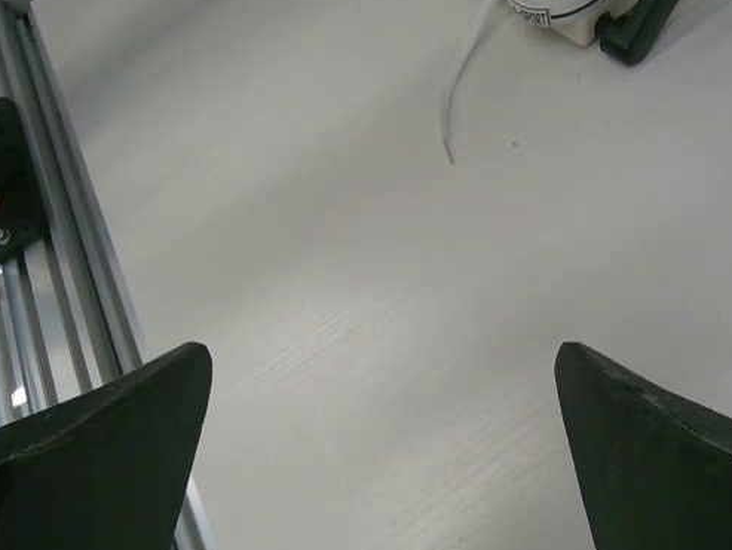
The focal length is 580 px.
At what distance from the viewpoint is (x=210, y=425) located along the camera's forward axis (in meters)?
0.38

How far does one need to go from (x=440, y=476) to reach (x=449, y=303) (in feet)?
0.33

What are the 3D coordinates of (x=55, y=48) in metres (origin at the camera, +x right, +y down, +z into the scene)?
(-0.329, -0.241, 0.633)

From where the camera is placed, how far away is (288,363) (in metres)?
0.38

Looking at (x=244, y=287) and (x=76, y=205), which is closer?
(x=244, y=287)

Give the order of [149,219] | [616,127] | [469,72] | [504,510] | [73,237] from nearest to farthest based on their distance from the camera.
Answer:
[504,510] → [616,127] → [469,72] → [149,219] → [73,237]

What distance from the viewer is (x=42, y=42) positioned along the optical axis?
654 millimetres

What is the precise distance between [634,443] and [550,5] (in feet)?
1.06

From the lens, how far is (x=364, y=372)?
1.164 feet

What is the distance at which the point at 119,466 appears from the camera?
3.99 inches

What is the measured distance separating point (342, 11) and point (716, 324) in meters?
0.38

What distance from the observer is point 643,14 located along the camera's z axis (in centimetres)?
33.8

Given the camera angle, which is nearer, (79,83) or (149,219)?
(149,219)

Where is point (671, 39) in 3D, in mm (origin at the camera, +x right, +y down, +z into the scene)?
(197, -152, 363)

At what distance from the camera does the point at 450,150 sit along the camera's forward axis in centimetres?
39.4

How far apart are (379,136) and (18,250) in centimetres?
33.3

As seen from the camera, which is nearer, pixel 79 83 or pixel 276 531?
pixel 276 531

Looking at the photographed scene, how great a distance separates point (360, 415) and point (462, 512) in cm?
8.1

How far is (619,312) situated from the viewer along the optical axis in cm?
31.1

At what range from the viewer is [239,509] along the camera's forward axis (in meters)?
0.35

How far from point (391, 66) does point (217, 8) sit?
214 mm

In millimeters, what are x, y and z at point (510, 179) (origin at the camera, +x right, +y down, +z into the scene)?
(92, -61, 368)

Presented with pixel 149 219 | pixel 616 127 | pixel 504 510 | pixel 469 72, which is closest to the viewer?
pixel 504 510
